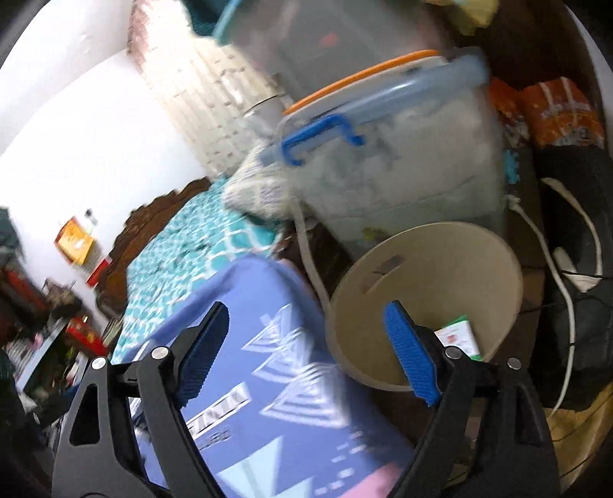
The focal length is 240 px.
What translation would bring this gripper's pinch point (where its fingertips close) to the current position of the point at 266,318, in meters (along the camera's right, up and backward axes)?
(-0.062, -0.071, -0.208)

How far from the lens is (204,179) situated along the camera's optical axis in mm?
2281

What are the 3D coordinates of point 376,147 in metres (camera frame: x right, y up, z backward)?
(0.094, 0.133, -0.292)

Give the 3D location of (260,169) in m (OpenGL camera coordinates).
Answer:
(-0.124, 0.204, -0.603)

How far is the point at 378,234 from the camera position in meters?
0.444

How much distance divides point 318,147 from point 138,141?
2485 mm

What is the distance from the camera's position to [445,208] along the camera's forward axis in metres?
0.297

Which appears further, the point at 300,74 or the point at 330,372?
the point at 300,74

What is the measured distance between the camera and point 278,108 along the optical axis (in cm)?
40.6

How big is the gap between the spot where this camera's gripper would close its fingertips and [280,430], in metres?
0.137

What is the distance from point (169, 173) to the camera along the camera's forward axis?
2065mm

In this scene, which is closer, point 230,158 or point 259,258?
point 259,258

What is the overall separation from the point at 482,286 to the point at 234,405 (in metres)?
0.338

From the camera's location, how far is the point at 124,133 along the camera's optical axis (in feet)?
5.579

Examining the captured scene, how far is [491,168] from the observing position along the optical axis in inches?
9.14

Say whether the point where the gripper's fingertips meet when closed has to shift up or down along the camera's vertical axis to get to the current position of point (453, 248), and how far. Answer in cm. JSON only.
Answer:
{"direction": "up", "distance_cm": 3.3}

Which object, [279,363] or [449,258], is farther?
[449,258]

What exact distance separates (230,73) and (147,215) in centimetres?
155.8

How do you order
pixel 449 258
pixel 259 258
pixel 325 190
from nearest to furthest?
pixel 449 258 < pixel 325 190 < pixel 259 258

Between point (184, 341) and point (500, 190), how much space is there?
41.2 centimetres

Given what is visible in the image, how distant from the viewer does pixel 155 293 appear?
109.7 cm

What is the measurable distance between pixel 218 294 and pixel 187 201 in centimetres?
198.5

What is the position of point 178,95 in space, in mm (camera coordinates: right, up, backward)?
(-1167, 1359, -1585)

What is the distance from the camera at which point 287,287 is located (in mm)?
384

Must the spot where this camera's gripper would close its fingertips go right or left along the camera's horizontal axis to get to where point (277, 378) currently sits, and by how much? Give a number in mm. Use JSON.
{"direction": "left", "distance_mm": 33}

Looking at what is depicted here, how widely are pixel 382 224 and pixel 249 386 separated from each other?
337 millimetres

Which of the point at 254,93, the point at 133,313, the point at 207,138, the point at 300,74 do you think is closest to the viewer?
the point at 300,74
